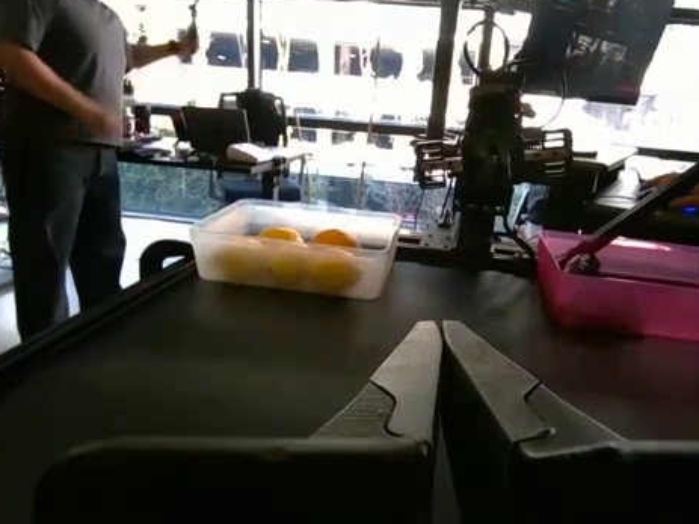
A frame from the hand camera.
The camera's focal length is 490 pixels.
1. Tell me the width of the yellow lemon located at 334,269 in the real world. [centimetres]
The yellow lemon located at 334,269: about 6.2 centimetres.
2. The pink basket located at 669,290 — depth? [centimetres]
It's about 54.0 centimetres away.
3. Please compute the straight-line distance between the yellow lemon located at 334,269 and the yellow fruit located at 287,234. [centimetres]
I get 10.3 centimetres.
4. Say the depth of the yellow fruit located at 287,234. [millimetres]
About 661 millimetres.
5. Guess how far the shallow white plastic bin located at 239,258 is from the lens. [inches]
Approximately 24.1 inches.
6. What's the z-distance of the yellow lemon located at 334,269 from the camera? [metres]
About 0.602 metres from the camera.
